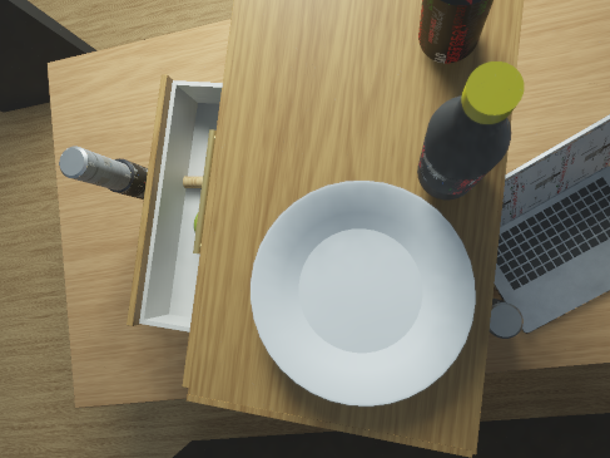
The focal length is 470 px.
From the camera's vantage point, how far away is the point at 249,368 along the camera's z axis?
0.505 meters

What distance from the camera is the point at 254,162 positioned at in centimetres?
52.1

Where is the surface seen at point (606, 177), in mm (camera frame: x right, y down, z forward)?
(604, -103, 938)

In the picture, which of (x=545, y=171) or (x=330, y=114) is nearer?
(x=330, y=114)

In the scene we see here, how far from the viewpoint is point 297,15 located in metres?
0.524

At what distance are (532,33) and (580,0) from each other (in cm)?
11.3

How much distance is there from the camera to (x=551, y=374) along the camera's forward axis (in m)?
1.503

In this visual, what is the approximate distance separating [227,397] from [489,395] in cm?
128.9

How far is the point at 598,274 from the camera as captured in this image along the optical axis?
928 mm

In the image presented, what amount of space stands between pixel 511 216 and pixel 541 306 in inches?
7.55

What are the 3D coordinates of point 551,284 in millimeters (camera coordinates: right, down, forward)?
(497, 111, 942)

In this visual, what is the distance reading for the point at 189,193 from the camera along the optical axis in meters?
0.962

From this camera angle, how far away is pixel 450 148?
32.6 centimetres

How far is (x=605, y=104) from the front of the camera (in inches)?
37.78

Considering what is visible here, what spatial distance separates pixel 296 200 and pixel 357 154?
8.2 cm

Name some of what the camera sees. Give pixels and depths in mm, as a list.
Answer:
- can (505, 320): 851 mm
- laptop (573, 227): 942 mm
